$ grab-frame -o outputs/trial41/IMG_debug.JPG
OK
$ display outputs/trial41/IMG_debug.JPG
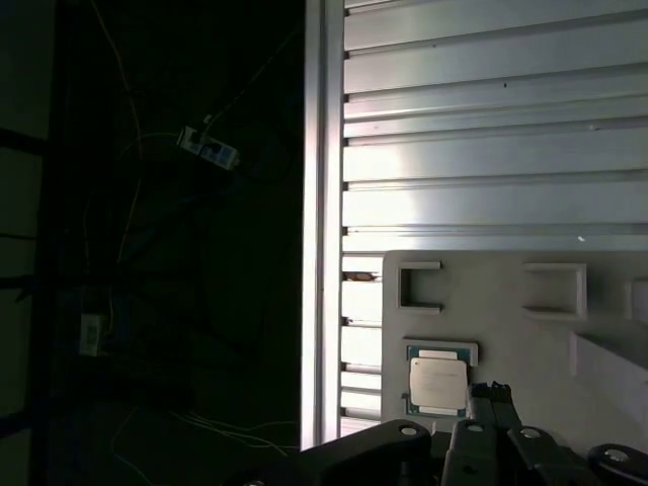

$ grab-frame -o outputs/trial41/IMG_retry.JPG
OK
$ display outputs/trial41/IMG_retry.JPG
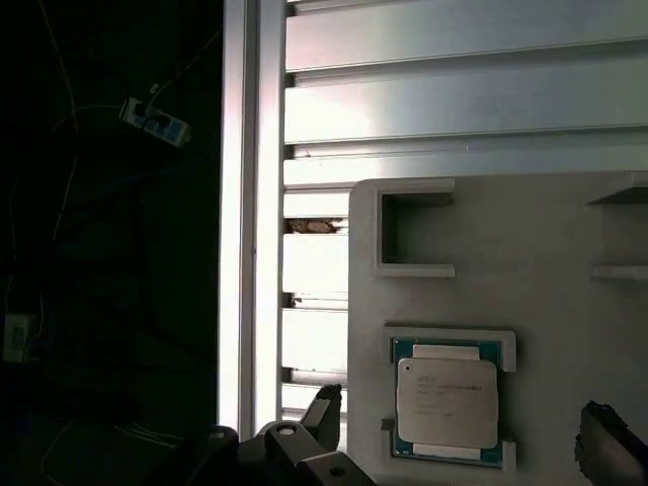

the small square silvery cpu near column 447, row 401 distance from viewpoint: 0.176 metres
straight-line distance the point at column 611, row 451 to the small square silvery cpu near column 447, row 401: 0.071 metres
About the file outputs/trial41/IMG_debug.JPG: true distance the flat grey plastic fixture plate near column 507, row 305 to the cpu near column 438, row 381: 0.078 metres
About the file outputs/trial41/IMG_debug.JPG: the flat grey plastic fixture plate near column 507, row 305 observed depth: 0.303 metres
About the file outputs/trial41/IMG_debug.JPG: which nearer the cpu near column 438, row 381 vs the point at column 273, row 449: the cpu near column 438, row 381
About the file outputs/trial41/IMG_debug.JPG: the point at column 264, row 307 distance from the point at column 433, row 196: 0.924 metres
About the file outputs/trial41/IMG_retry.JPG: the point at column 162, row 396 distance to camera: 1.067 metres
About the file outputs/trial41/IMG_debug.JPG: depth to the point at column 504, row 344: 0.302 metres
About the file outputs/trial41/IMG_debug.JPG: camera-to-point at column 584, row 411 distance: 0.287 metres
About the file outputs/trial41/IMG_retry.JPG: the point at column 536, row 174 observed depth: 0.179 metres
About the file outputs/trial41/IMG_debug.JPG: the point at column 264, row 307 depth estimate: 1.187 metres
